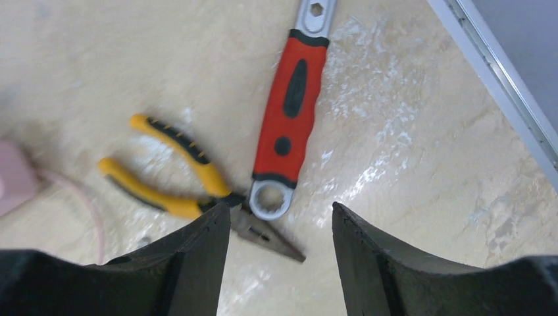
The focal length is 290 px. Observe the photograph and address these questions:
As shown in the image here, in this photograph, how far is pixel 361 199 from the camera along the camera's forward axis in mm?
227

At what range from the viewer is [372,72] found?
0.21 meters

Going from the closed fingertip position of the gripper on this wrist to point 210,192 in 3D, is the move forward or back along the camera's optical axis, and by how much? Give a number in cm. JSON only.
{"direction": "forward", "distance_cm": 5.5}

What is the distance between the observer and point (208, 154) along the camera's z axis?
213mm

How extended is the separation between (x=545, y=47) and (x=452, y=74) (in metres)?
0.09

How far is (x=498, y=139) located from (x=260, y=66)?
0.652 feet

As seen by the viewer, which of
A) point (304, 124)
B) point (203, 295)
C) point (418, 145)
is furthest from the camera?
point (418, 145)

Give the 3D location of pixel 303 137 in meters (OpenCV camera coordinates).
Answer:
(0.014, -0.017, 0.202)

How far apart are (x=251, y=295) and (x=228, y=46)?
0.637ft

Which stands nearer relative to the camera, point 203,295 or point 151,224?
point 203,295

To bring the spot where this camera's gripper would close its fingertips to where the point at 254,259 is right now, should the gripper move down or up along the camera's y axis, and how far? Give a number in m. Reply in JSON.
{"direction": "down", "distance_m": 0.051}

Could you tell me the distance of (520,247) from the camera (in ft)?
0.80

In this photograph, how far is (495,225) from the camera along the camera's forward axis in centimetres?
23.9

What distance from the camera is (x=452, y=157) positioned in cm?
22.8

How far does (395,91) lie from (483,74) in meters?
0.07

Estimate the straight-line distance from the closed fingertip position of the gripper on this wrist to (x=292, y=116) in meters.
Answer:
0.08

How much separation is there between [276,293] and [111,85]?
0.20 metres

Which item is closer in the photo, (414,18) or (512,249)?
(414,18)

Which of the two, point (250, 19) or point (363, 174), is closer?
point (250, 19)

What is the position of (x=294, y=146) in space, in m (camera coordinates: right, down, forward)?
(0.007, -0.011, 0.202)

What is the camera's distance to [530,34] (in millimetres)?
228

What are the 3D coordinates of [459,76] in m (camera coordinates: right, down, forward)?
(0.136, -0.066, 0.219)

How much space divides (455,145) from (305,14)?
0.15 m

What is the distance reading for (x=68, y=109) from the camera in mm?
202

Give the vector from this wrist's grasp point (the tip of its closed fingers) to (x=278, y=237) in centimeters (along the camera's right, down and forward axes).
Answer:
(-0.3, 3.1, 6.9)

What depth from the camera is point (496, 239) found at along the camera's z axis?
0.24m

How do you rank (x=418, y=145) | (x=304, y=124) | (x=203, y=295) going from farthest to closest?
1. (x=418, y=145)
2. (x=304, y=124)
3. (x=203, y=295)
